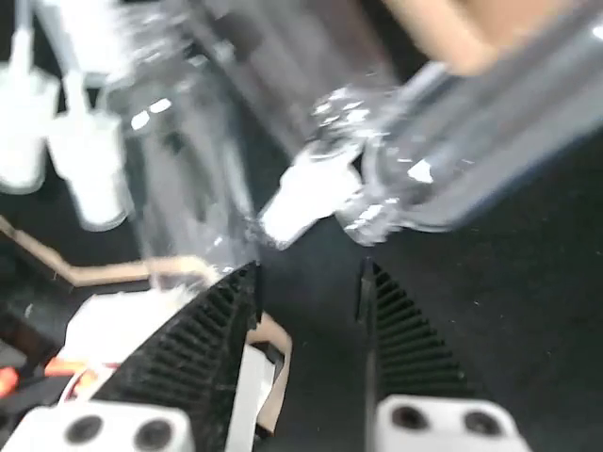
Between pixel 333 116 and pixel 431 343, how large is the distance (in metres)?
0.085

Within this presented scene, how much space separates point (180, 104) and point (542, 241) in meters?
0.150

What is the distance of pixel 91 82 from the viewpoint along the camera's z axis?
0.489 feet

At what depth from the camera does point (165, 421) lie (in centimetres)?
7.5

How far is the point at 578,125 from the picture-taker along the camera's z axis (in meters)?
0.147

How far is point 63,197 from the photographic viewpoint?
0.181m

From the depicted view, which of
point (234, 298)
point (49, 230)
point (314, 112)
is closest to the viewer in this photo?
point (234, 298)

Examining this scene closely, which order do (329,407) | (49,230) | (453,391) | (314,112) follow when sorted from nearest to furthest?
(453,391)
(314,112)
(49,230)
(329,407)

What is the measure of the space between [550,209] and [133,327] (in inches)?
7.34

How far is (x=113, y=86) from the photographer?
151mm

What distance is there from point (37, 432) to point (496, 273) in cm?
17.1

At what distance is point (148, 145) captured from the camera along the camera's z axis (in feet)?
0.529

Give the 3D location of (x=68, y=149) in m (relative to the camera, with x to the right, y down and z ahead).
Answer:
(-0.084, -0.026, 0.159)

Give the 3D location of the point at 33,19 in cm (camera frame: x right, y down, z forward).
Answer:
(-8.7, -6.7, 14.2)

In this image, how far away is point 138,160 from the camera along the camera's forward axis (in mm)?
165

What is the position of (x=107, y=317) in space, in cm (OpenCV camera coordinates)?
(-8.9, 4.6, 20.4)

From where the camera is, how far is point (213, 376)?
0.294 ft

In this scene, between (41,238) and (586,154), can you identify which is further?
(41,238)

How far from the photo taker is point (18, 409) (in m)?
0.200

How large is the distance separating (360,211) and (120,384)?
110 millimetres

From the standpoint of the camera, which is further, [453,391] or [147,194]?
[147,194]

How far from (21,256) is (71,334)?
0.142 feet

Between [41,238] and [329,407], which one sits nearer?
[41,238]
